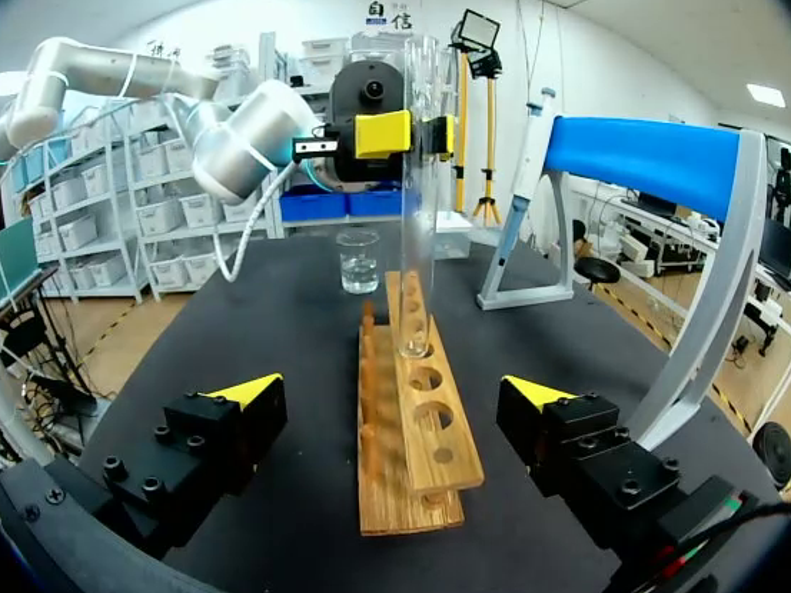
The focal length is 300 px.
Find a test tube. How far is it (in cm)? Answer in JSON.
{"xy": [424, 55], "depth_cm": 12.5}
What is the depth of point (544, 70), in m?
2.00
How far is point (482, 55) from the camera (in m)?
1.55
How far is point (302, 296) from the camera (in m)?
0.46
